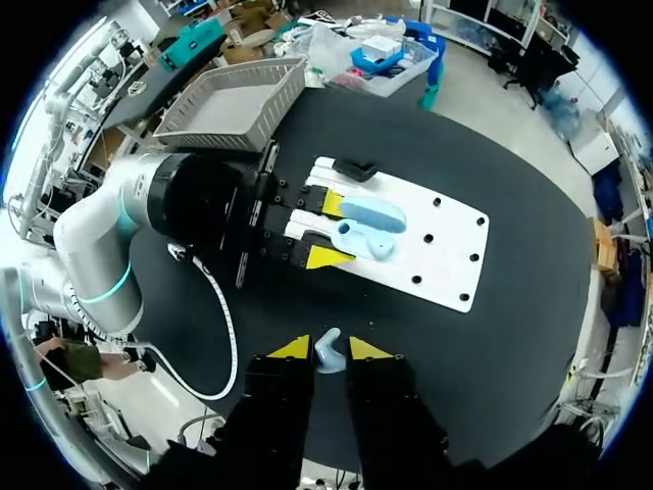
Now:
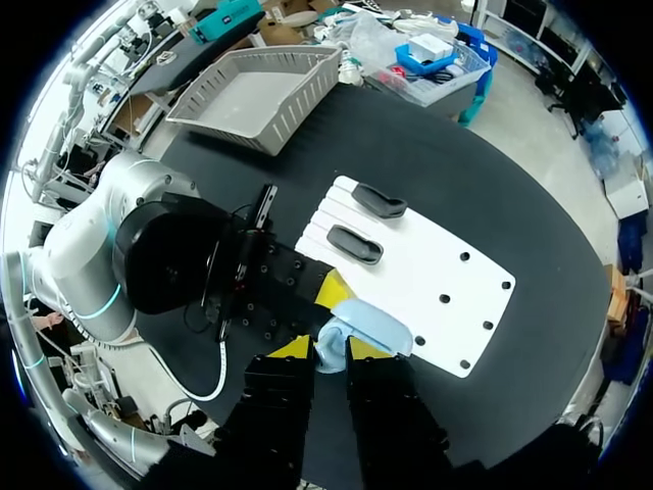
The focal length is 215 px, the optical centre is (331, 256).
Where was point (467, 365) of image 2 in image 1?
[467, 298]
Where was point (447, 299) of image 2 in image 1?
[430, 239]
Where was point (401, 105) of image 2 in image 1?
[364, 97]
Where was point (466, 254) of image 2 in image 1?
[438, 200]
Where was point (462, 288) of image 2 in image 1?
[442, 228]
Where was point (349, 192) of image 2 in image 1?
[329, 168]
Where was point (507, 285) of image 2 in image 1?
[481, 221]
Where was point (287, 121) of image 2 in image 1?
[268, 121]
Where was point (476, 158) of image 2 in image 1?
[431, 128]
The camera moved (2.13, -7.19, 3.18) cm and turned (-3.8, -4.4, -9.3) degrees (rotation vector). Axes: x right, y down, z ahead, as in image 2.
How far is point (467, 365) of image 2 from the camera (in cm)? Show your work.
Match in image 1: (467, 298)
Lens distortion: too large to triangulate
Depth by eye ≈ 21.6 cm
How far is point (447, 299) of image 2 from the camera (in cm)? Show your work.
Match in image 1: (430, 239)
Lens distortion: too large to triangulate
Depth by eye ≈ 23.4 cm
